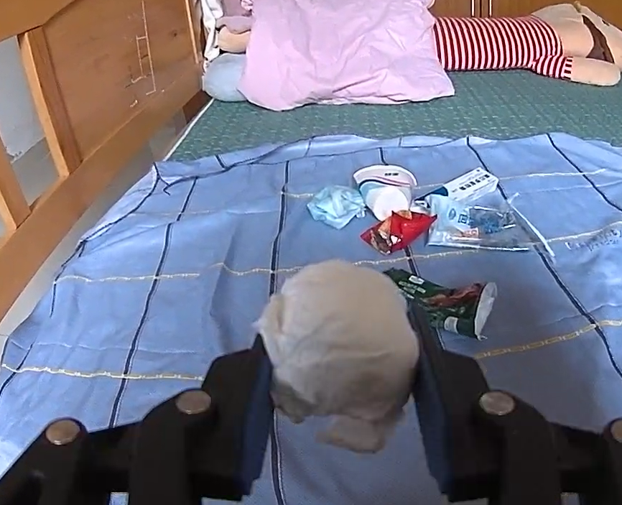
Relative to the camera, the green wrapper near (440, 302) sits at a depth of 42.2 centimeters.
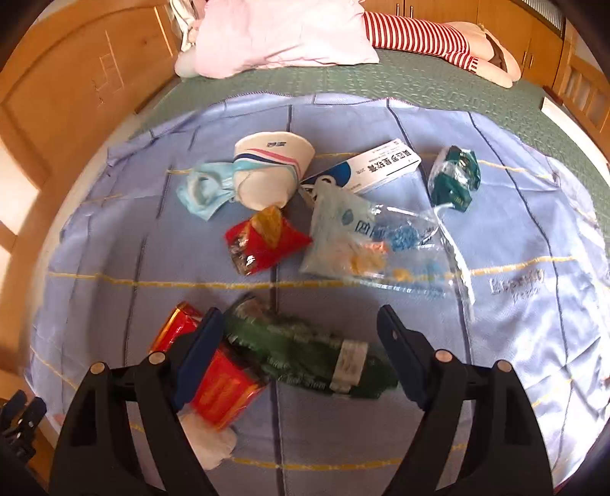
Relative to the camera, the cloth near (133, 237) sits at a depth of 24.5 centimeters.
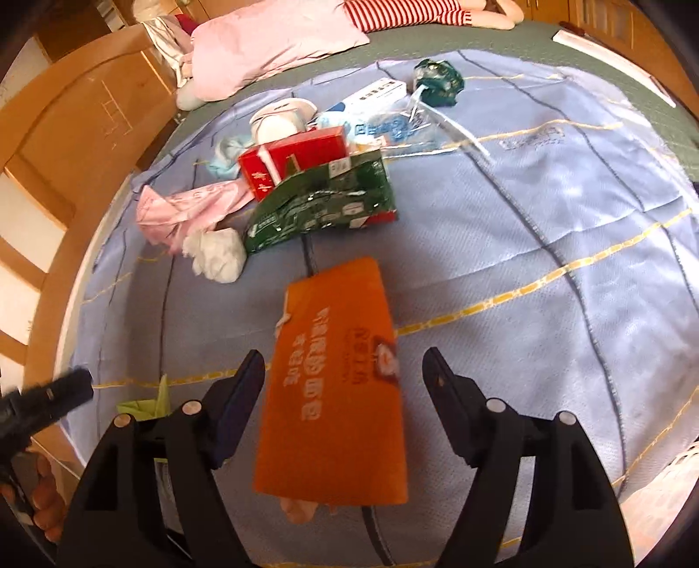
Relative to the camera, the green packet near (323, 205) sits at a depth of 18.6 centimeters.
